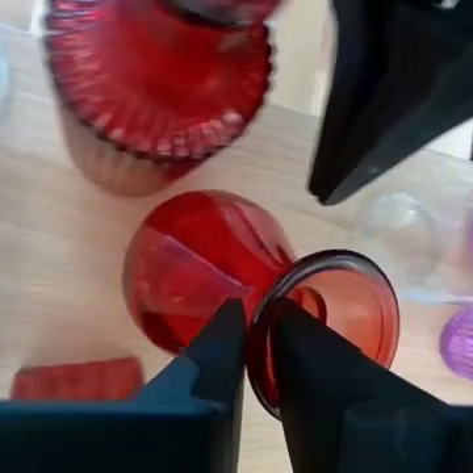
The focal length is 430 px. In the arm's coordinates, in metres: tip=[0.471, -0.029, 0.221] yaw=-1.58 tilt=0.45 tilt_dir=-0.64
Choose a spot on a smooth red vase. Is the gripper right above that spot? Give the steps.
Smooth red vase: at (337, 287)
Where the gripper would land: (186, 285)
Gap right in the picture ≈ 0.019 m
Gap up in the picture ≈ 0.007 m
Picture right, in the arm's axes = (cos(yaw), sin(yaw)) = (cos(-1.58), sin(-1.58)) = (-0.009, -1.000)
Picture up, in the arm's axes = (-sin(yaw), cos(yaw)) = (1.000, -0.009)
Move = gap right × picture right + gap up × picture up = 0.019 × (-0.009, -1.000) + 0.007 × (1.000, -0.009) = (0.007, -0.019) m
New position = tip + move = (0.471, -0.029) + (0.007, -0.019) = (0.478, -0.048) m
Distance to move = √(0.007² + (-0.019)²) = 0.02025 m
Lined up (within 0.02 m)? 0.02025 ≥ 0.02, so no
